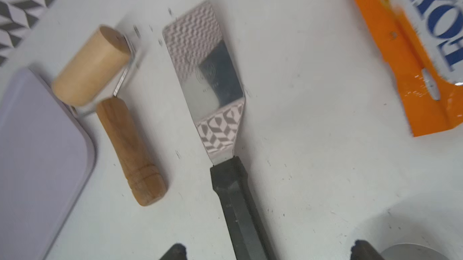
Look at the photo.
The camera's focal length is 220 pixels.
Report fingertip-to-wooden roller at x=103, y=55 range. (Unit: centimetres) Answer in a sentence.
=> The Euclidean distance from the gripper fingertips to the wooden roller at x=103, y=55 is 24.6 centimetres.
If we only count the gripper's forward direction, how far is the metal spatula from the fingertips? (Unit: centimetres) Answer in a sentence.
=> Depth-wise, along the approach, the metal spatula lies in front of the fingers by 14.3 centimetres.
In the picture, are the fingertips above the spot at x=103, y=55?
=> No.
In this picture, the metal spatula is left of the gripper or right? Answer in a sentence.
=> To reach the metal spatula, the hand has to go left.
